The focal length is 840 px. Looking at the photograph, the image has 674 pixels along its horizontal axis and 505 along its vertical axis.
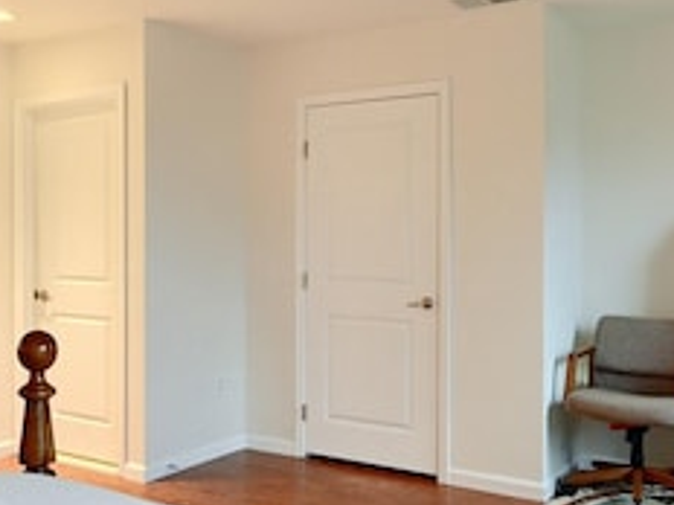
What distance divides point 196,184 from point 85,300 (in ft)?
2.95

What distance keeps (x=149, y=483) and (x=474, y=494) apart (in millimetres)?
1656

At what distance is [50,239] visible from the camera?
15.5ft

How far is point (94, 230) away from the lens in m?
4.55

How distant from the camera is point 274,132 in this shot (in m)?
4.98

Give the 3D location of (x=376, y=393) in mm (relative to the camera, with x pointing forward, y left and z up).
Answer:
(4739, -189, -776)

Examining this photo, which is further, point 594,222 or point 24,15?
point 594,222

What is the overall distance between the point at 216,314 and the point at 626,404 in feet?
7.20

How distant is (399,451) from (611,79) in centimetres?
234

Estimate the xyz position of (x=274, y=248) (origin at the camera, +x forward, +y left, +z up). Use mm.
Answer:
(5002, 396, 29)

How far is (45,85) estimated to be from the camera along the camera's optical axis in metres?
4.63

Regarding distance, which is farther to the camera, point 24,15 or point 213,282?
point 213,282

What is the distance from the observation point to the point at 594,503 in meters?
4.19

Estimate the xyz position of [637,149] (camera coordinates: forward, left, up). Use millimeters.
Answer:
(4754, -1583, 561)

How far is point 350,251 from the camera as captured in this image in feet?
15.7

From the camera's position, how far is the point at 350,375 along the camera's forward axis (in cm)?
481

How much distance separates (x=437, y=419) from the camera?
4.57 meters

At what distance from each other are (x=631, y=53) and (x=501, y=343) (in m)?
1.75

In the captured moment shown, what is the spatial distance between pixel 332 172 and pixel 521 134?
107 centimetres

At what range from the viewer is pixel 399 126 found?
15.2 ft
